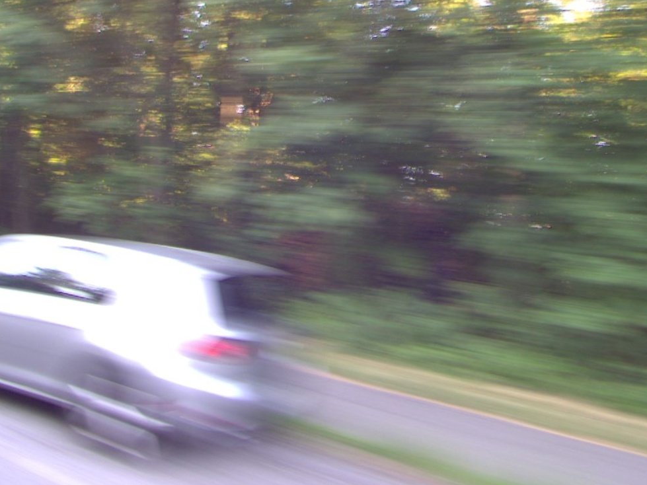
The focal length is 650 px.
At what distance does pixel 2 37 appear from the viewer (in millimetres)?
11112

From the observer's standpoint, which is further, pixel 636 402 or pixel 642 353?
pixel 642 353

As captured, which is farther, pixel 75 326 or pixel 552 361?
pixel 552 361

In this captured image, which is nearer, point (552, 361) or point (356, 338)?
point (552, 361)

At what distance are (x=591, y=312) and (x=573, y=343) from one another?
0.46 meters

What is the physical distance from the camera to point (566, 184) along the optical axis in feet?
26.1

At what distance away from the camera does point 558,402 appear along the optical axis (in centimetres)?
784

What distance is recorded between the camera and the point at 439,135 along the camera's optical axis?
10226 mm

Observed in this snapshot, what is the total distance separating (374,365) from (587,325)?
2.63 meters

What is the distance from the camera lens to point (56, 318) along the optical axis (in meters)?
4.85

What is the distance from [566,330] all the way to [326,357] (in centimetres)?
301

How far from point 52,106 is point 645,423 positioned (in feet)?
38.0

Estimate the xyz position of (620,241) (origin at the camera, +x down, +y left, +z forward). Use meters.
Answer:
(-0.01, -3.54, 7.92)

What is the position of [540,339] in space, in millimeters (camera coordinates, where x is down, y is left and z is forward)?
(1323, -3060, 9322)

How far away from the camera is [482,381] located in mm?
8422

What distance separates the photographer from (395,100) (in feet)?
28.4

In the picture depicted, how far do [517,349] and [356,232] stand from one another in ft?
11.8

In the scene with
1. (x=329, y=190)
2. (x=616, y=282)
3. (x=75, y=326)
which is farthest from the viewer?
(x=329, y=190)

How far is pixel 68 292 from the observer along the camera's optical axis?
5.02 m

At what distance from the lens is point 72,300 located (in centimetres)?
488

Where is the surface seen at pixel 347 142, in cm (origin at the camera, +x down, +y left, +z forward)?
(-160, -39, 1085)

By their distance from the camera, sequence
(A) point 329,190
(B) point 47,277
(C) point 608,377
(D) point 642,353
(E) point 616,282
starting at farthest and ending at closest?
(A) point 329,190, (C) point 608,377, (D) point 642,353, (E) point 616,282, (B) point 47,277

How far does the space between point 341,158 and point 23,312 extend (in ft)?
22.9
